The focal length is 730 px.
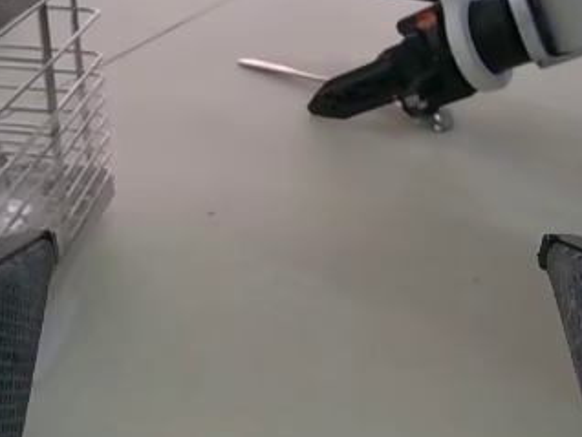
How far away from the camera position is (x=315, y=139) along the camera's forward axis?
0.449m

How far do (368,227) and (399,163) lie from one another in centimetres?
7.5

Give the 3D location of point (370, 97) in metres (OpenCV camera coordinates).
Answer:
(0.049, -0.076, 0.457)

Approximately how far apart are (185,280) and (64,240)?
6.0 cm

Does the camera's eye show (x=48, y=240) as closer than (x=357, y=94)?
Yes

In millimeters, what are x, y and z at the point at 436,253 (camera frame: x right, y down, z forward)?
(70, 17, 356)

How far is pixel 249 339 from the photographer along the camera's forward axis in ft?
0.970

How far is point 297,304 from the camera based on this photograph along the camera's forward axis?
1.037ft

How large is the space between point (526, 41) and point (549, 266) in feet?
1.077

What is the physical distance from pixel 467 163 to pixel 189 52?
246 millimetres

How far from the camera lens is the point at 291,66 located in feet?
1.805

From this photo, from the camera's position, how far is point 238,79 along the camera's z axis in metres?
0.524

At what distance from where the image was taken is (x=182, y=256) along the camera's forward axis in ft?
1.111

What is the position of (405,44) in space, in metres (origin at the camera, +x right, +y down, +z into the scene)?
(0.068, -0.105, 0.439)

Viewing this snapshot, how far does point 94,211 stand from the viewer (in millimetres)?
356

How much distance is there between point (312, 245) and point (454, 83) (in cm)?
15.2

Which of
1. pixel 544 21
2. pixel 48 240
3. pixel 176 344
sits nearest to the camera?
pixel 48 240

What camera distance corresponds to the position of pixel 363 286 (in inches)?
13.02

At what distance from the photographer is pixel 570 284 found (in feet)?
0.323

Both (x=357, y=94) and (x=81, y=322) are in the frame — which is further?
(x=357, y=94)

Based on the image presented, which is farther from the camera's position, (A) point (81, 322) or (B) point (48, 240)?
(A) point (81, 322)

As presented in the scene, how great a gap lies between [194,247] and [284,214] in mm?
55

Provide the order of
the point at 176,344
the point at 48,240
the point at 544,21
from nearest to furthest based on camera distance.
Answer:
the point at 48,240 → the point at 176,344 → the point at 544,21
